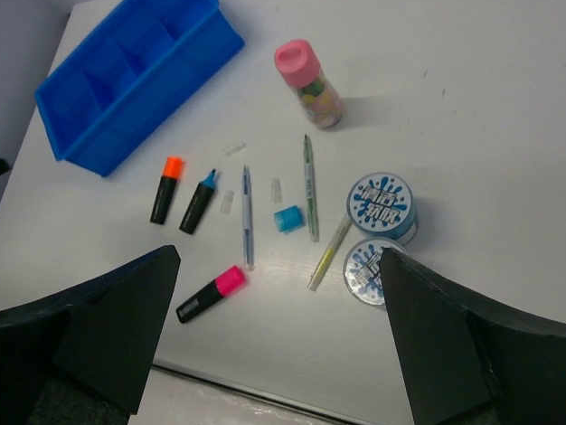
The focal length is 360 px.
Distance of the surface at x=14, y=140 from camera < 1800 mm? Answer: yes
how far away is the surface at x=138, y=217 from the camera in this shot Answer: 560 mm
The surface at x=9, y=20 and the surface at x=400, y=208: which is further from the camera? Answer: the surface at x=9, y=20
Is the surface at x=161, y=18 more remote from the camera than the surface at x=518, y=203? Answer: yes
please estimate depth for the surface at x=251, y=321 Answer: 432 mm
